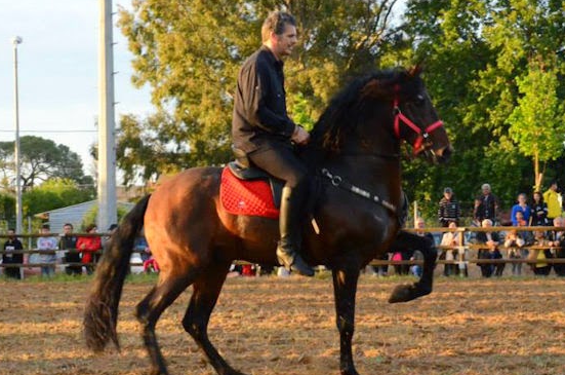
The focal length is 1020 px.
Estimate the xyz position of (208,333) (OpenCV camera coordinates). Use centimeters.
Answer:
(-80, 158, 1107)

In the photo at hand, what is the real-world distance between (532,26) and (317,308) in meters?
26.9

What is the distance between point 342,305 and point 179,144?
1336 inches

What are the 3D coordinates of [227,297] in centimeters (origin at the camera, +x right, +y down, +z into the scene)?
(-88, 175, 1625)

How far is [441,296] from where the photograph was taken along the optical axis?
15906 mm

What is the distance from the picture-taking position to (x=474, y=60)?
134 ft

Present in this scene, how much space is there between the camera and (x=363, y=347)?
9.59m

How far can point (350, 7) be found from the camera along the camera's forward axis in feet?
124

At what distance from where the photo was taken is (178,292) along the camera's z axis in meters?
7.83

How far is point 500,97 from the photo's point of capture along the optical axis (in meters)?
38.7

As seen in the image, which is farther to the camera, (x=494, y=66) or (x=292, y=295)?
(x=494, y=66)

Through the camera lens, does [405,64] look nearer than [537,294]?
No

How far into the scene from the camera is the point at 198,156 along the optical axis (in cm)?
4044

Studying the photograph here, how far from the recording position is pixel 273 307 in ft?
46.7

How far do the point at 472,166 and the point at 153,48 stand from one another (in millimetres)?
13563

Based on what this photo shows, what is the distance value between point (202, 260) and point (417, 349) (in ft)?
8.45

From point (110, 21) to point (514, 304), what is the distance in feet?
42.7

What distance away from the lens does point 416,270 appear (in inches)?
853

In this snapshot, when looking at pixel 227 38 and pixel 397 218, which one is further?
pixel 227 38

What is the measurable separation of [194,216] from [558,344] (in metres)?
3.93

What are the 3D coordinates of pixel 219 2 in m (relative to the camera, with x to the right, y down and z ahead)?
(-2.35, -6.92, 38.36)

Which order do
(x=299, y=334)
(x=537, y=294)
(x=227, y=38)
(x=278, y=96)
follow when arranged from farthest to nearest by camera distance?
(x=227, y=38) > (x=537, y=294) > (x=299, y=334) > (x=278, y=96)

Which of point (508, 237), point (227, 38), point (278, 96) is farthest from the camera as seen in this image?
point (227, 38)
